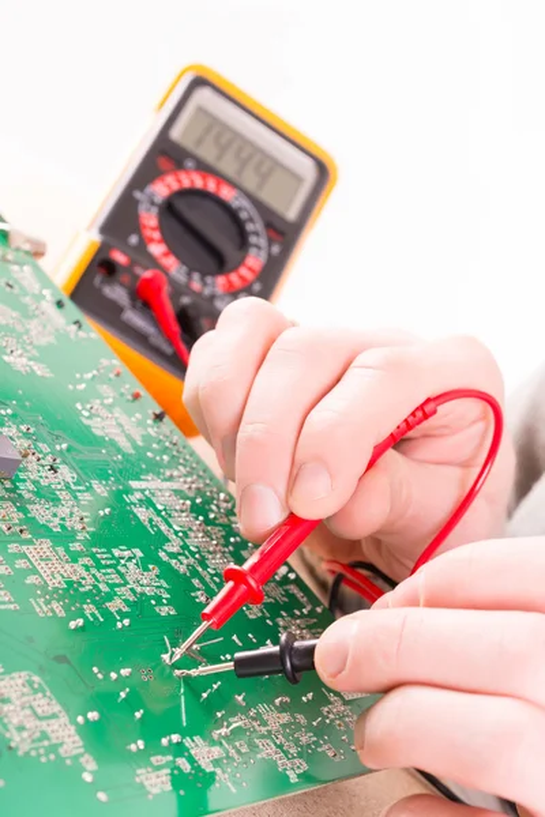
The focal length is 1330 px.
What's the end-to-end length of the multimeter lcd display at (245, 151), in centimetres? 7.6
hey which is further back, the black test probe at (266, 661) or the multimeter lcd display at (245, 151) multimeter lcd display
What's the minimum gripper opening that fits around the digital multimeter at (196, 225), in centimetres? 8.9
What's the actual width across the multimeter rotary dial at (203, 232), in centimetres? 6.7
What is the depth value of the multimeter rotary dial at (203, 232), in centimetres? 62.9
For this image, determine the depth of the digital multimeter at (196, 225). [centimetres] 62.6
